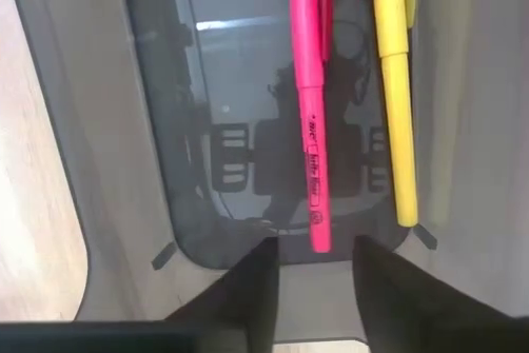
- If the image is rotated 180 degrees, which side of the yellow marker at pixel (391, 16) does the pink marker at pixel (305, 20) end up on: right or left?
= right
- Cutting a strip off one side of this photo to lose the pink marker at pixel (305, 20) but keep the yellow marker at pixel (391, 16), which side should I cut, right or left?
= left
